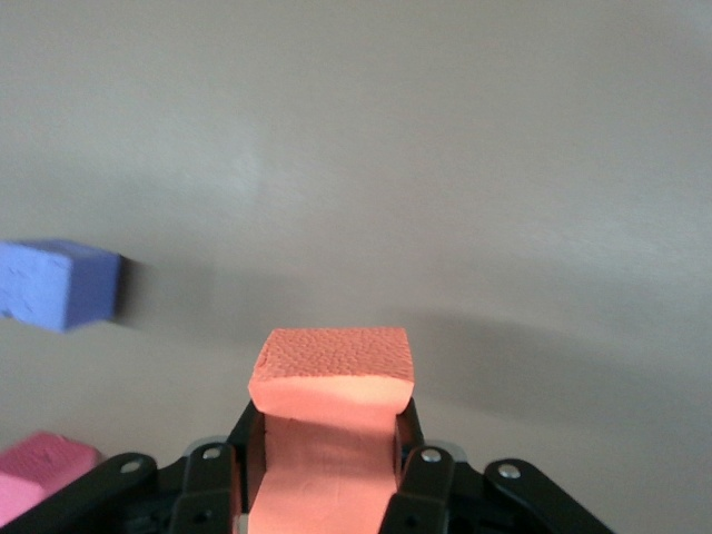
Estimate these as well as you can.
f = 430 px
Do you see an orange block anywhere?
yes

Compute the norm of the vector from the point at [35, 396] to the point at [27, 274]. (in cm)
14.9

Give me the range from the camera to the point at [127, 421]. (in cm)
39.5

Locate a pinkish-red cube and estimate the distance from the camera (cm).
[39, 466], 36.5 centimetres

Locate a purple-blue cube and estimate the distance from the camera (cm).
[56, 283], 32.4 centimetres

